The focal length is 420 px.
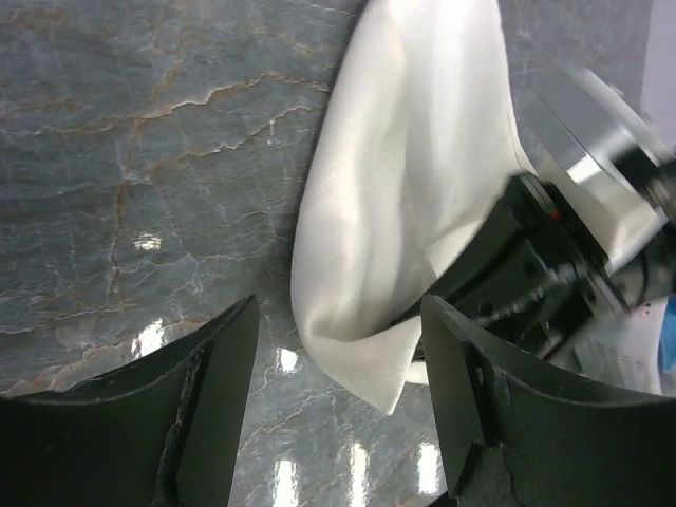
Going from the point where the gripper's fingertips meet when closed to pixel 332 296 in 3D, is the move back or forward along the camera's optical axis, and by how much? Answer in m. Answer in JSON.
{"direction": "forward", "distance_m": 0.057}

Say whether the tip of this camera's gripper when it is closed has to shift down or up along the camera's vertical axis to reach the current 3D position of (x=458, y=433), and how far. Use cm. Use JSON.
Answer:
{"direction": "down", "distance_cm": 2.6}

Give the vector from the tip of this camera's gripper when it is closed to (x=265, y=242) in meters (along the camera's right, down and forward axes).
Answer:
(-0.036, -0.025, 0.051)

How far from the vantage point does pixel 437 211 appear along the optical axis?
28.8 centimetres

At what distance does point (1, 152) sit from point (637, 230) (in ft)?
0.743

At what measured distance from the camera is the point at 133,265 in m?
0.160

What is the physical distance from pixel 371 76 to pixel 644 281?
0.581 ft

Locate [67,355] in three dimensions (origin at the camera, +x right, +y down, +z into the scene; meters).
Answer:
(-0.099, 0.036, 0.147)

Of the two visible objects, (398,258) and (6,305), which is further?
(398,258)

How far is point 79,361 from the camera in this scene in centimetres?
15.0

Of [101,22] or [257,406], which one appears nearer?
[101,22]

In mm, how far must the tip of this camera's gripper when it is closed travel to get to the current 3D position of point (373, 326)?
98

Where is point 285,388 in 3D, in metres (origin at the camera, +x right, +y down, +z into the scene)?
(-0.031, 0.070, 0.219)

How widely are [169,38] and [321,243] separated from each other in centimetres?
10.7

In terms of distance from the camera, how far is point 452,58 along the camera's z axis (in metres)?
0.273

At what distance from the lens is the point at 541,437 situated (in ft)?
0.196

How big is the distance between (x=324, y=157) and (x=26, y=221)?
12.6 cm

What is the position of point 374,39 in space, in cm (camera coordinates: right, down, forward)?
(1.6, -11.6, 22.1)

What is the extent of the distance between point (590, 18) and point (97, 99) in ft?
1.834

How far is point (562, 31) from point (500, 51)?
18.0 cm

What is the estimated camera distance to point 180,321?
17.5 centimetres

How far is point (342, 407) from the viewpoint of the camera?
9.87 inches

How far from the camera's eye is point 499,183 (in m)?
0.344

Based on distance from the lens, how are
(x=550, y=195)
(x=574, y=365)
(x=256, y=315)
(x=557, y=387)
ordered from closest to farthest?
(x=557, y=387)
(x=256, y=315)
(x=550, y=195)
(x=574, y=365)

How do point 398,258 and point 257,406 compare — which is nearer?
point 257,406

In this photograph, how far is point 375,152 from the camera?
0.233 metres

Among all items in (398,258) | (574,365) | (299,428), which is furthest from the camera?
(574,365)
